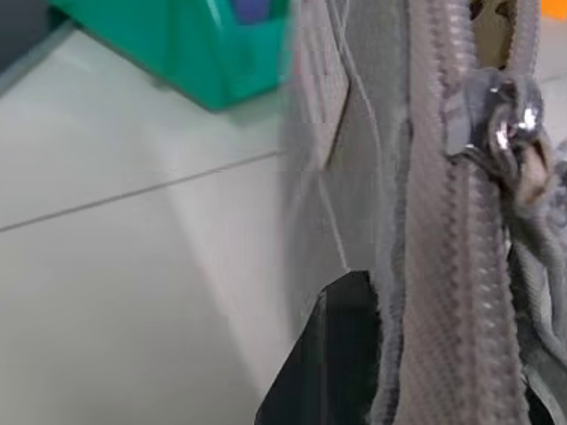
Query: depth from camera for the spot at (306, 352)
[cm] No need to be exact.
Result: 7 centimeters
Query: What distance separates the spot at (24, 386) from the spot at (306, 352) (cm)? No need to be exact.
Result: 13 centimeters
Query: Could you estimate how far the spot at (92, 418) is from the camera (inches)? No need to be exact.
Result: 6 inches
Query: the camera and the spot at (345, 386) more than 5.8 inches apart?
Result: No
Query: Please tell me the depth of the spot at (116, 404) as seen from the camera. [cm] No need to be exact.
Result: 17 centimeters
